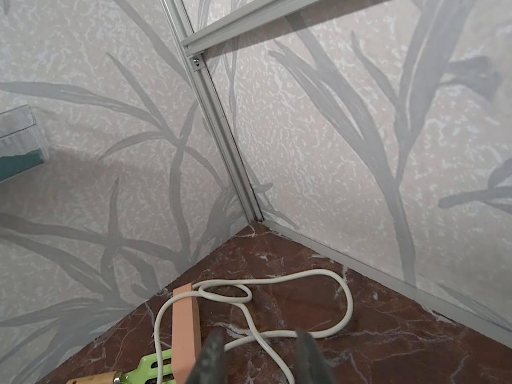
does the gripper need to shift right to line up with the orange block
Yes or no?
No.

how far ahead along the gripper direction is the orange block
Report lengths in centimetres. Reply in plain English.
25cm along the approach axis.

